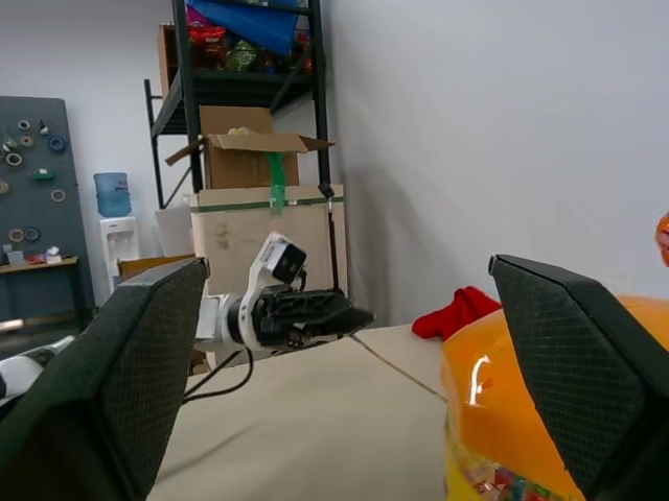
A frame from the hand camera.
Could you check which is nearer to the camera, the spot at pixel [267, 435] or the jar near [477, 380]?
the jar near [477, 380]
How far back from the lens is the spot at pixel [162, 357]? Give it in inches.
2.9in
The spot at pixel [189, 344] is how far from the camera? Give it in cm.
9.0cm
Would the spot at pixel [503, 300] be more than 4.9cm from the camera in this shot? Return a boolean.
true
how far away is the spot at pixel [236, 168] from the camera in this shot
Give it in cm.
110.3cm
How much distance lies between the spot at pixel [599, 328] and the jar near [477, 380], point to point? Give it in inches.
4.9in
